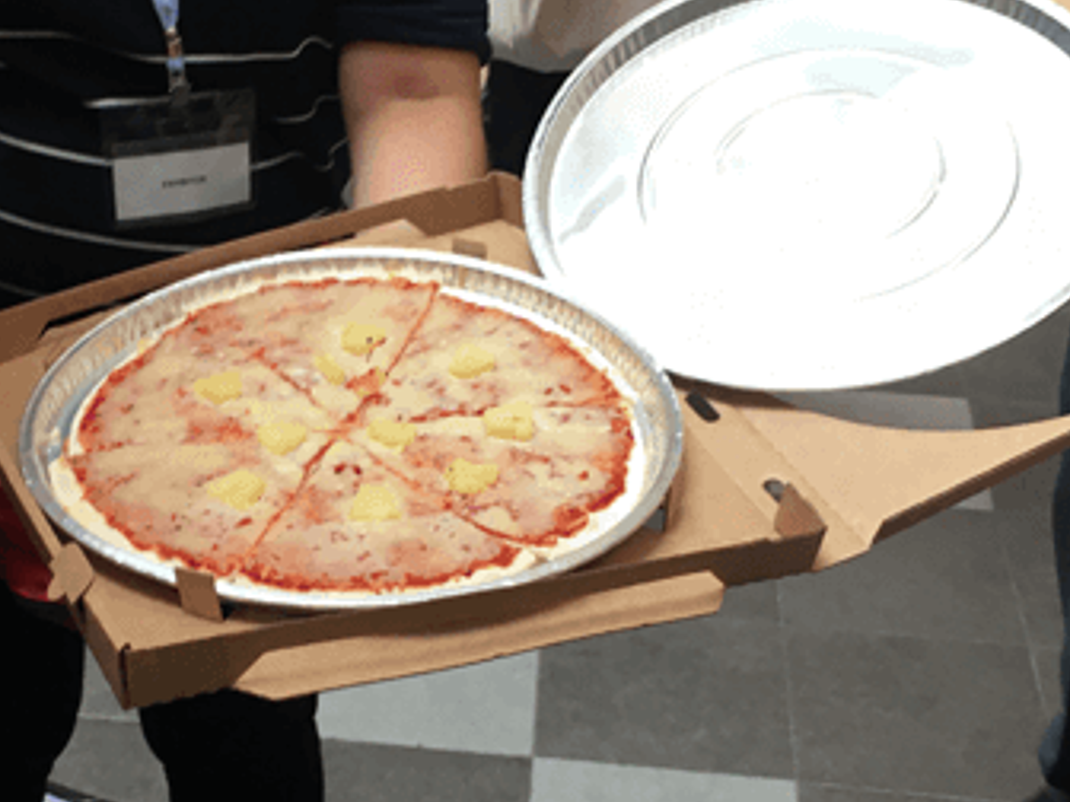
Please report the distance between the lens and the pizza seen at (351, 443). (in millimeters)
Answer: 1478mm
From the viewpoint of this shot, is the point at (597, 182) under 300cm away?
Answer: yep
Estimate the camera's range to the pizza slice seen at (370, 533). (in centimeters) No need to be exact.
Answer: 141cm
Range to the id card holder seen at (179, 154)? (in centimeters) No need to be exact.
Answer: 156cm
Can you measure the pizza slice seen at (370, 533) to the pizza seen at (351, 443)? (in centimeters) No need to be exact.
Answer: 8cm
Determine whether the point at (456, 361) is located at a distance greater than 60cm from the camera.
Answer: yep
